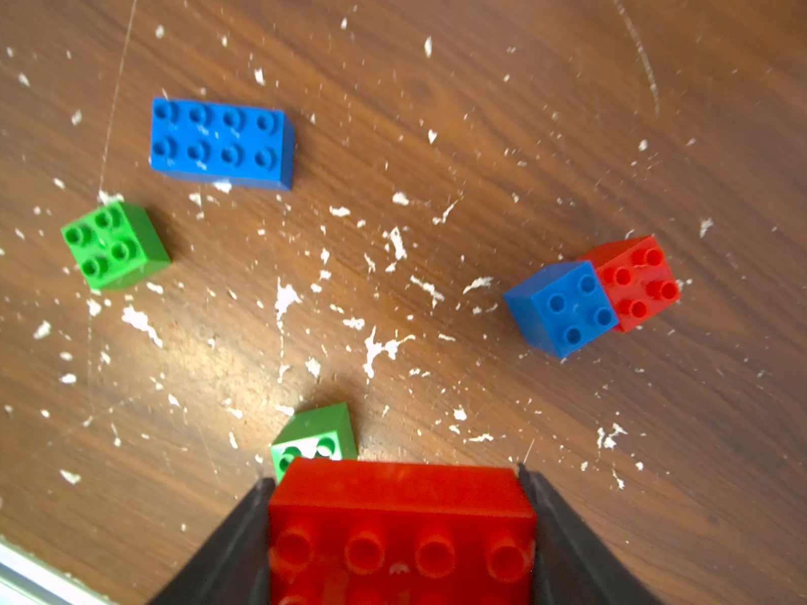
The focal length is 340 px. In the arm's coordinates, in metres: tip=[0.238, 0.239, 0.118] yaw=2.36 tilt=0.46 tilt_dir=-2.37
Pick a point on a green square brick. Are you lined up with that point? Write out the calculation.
Green square brick: at (112, 238)
Going straight down, the gripper lands at: (390, 498)
Gap right in the image ≈ -0.138 m
Gap up in the image ≈ 0.080 m
Image right, in the arm's axes = (cos(yaw), sin(yaw)) = (cos(2.36), sin(2.36)) = (-0.710, 0.704)
Image up, in the arm's axes = (-sin(yaw), cos(yaw)) = (-0.704, -0.710)
Move = gap right × image right + gap up × image up = -0.138 × (-0.710, 0.704) + 0.080 × (-0.704, -0.710) = (0.042, -0.154) m
Goal = tip + move = (0.238, 0.239) + (0.042, -0.154) = (0.280, 0.085) m
Length of the move = √(0.042² + (-0.154)²) = 0.160 m
Lined up (within 0.02 m)? 0.160 ≥ 0.02, so no
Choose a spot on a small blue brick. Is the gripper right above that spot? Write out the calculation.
Small blue brick: at (213, 141)
Going straight down, the gripper lands at: (390, 498)
Gap right in the image ≈ -0.087 m
Gap up in the image ≈ 0.125 m
Image right, in the arm's axes = (cos(yaw), sin(yaw)) = (cos(2.36), sin(2.36)) = (-0.710, 0.704)
Image up, in the arm's axes = (-sin(yaw), cos(yaw)) = (-0.704, -0.710)
Move = gap right × image right + gap up × image up = -0.087 × (-0.710, 0.704) + 0.125 × (-0.704, -0.710) = (-0.026, -0.150) m
Goal = tip + move = (0.238, 0.239) + (-0.026, -0.150) = (0.212, 0.089) m
Length of the move = √((-0.026)² + (-0.150)²) = 0.152 m
Lined up (within 0.02 m)? 0.152 ≥ 0.02, so no
